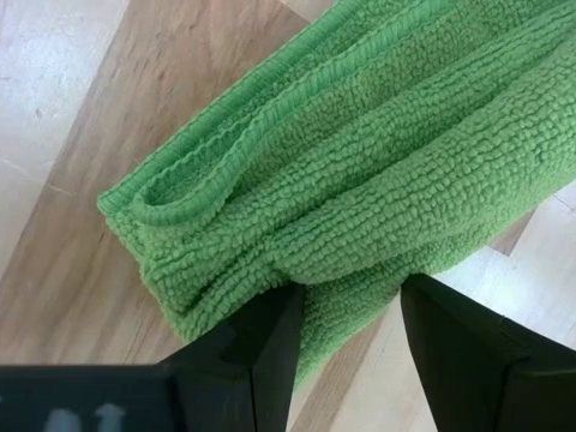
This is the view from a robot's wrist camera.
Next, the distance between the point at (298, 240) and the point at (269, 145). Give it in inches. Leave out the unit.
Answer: 0.9
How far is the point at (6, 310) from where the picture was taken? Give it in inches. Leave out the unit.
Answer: 3.5
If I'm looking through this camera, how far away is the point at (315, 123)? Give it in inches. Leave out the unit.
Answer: 3.6
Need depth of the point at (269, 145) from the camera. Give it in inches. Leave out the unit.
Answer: 3.6
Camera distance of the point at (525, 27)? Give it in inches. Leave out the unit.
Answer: 3.7
